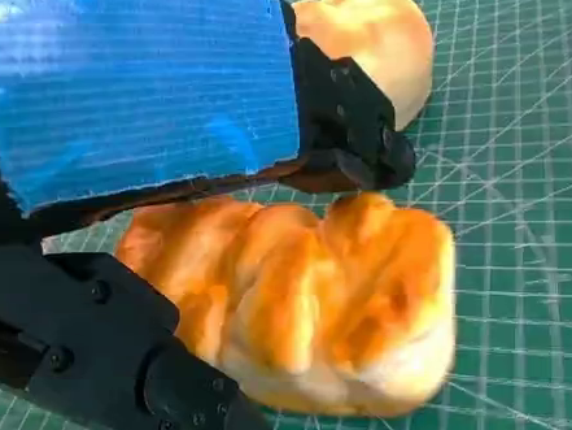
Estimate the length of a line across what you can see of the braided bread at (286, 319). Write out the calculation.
Actual span: about 5.9 cm
Edges: (286, 203), (286, 411)
Span in pixels = 411 - 203 = 208 px
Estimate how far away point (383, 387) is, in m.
0.123
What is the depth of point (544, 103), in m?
0.201
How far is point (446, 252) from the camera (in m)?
0.125
